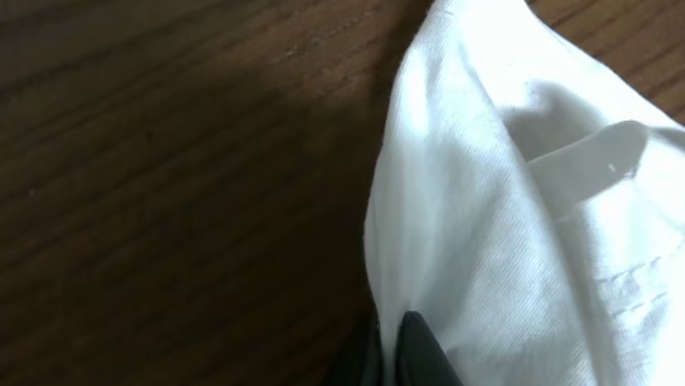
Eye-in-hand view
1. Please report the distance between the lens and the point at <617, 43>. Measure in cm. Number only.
10.7
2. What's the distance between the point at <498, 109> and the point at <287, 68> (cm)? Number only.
4.9
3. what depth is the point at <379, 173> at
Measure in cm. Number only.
10.1
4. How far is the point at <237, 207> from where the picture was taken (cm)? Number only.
10.1
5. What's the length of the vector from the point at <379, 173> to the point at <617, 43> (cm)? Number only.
6.9
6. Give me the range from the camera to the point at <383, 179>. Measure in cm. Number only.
10.0
